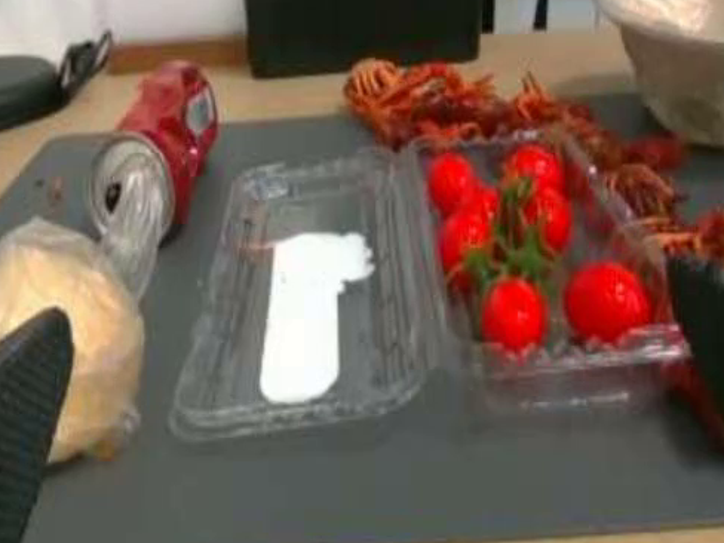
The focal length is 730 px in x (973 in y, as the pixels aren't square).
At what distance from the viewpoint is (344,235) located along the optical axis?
405 mm

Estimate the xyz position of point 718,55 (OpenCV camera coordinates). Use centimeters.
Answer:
(21.1, -9.6, 45.2)

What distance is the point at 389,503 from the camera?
25.8 centimetres

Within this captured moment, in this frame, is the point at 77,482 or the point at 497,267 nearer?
the point at 77,482

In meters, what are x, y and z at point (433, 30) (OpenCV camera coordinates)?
(0.068, -0.174, 0.714)

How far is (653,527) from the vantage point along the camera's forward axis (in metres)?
0.247

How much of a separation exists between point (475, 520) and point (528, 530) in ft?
0.056

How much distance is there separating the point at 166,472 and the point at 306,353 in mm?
75

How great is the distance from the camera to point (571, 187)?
41.9 cm

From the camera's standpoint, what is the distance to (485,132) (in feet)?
1.728

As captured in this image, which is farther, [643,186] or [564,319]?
[643,186]

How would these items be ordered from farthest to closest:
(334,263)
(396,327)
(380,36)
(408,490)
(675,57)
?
1. (380,36)
2. (675,57)
3. (334,263)
4. (396,327)
5. (408,490)

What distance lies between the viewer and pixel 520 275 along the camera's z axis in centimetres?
35.0

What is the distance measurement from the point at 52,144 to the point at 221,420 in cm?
37.9

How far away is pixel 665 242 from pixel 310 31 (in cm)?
43.9

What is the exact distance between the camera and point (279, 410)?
0.282 metres

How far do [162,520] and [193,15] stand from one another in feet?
1.920

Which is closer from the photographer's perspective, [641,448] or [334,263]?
[641,448]

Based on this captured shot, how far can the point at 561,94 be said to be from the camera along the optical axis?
637mm

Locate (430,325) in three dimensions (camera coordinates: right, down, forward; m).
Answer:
(0.026, 0.016, 0.293)

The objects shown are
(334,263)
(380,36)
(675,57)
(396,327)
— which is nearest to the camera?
(396,327)

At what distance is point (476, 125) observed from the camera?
0.526 metres

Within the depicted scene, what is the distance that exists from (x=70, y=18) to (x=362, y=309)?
59.7 cm
